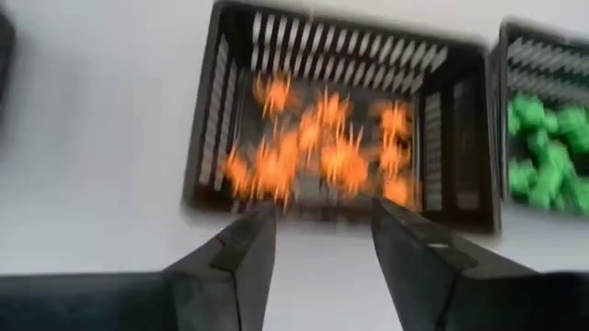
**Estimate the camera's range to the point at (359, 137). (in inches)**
8.0in

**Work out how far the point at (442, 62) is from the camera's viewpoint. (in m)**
0.191m

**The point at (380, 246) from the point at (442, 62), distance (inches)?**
5.8in

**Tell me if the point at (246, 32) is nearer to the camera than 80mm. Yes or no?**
no

